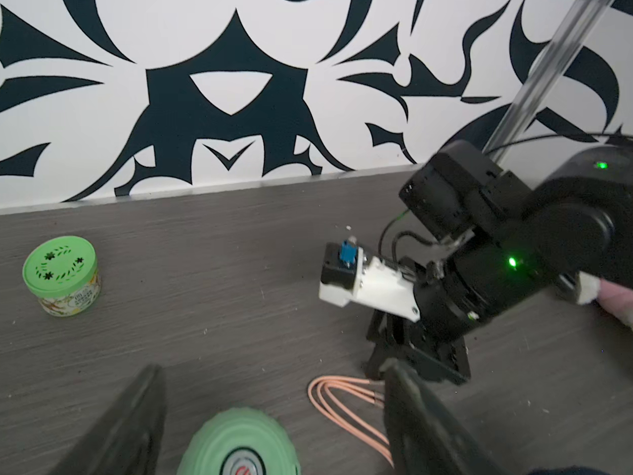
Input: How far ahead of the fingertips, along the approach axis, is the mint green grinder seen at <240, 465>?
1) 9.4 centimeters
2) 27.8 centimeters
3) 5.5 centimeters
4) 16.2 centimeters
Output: 3) 5.5 centimeters
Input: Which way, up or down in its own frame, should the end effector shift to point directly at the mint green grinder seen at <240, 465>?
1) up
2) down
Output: 2) down
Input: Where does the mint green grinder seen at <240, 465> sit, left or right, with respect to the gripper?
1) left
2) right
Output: 1) left
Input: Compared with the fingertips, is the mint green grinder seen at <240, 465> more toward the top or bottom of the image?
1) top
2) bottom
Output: 2) bottom
